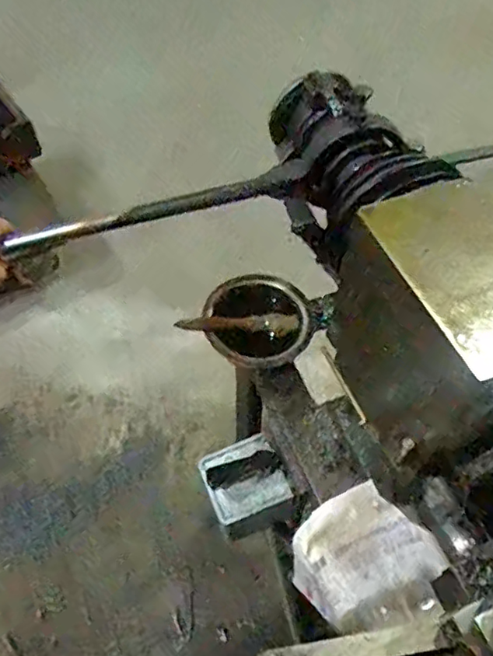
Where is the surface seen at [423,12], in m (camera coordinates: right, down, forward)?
(0.291, -0.519, 0.928)

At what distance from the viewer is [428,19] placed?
94.7 cm

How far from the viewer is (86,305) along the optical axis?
1565 mm

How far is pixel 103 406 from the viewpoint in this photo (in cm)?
153.9

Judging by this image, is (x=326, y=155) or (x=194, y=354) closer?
(x=326, y=155)

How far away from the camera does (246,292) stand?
27.76 inches

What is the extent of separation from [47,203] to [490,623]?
596 mm

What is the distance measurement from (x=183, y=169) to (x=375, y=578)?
61.3cm

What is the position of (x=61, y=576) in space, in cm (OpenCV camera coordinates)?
(-40.5, 54.5, 125.6)

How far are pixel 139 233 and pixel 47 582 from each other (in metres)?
0.83

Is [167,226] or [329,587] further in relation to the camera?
[167,226]

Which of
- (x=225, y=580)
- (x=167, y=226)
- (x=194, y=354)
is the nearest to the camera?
(x=225, y=580)

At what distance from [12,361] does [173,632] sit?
0.76 metres

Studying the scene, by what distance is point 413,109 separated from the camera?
3.442 ft

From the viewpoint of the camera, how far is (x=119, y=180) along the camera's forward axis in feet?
2.48

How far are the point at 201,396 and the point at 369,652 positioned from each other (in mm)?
1146

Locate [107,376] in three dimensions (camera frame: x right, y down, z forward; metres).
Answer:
(-0.381, 0.133, 1.563)

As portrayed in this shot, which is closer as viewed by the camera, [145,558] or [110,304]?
[145,558]

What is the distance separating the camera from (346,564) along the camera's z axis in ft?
1.96

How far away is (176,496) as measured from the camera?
4.239ft

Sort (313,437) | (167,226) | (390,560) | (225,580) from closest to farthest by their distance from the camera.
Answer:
(390,560)
(313,437)
(225,580)
(167,226)

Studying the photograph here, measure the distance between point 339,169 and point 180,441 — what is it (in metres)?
0.99

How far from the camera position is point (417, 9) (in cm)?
92.2
